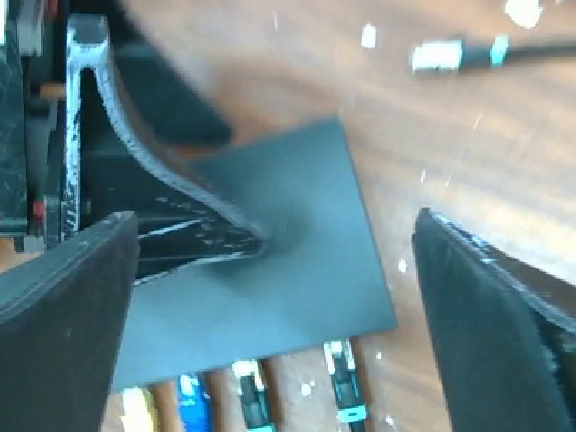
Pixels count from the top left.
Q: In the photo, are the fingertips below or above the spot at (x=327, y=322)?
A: Above.
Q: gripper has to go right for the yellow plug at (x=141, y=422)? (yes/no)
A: No.
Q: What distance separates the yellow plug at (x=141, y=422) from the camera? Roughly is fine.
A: ~26 cm.
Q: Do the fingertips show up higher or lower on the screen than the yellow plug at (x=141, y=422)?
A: Higher.
